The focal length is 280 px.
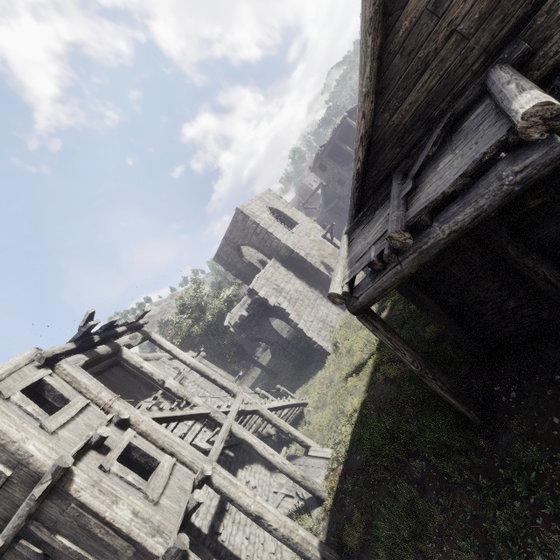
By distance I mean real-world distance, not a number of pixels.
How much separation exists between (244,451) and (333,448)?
4124mm

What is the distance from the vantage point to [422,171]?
18.4 ft

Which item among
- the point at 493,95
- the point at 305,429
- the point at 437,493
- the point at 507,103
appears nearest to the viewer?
the point at 507,103

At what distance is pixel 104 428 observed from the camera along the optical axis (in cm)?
679

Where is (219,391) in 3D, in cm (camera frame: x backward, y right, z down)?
(-1580, -343, 630)

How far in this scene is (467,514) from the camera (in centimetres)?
580

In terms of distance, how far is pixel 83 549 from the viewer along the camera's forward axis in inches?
226

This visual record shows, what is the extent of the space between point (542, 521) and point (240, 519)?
8745 mm

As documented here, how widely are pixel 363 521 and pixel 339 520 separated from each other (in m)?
1.46

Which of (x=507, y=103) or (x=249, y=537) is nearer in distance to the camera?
(x=507, y=103)

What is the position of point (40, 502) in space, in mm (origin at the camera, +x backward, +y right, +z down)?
(-5668, -4844, 4508)

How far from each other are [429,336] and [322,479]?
274 inches

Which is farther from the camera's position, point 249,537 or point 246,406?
point 246,406

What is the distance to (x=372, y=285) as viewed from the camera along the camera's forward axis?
591 cm

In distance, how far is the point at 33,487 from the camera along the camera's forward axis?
19.0ft

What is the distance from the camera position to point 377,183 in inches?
271

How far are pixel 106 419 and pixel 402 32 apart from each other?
10790 mm

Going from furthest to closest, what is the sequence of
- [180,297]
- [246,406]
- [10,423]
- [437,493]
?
[180,297] → [246,406] → [437,493] → [10,423]

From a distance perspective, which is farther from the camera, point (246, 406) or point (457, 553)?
point (246, 406)

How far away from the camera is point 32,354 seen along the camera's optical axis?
773 centimetres

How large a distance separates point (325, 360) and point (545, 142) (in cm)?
1629

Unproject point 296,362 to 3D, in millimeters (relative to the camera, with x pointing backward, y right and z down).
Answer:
(-20562, 1189, 6072)

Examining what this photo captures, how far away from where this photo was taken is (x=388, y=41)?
5.04 metres
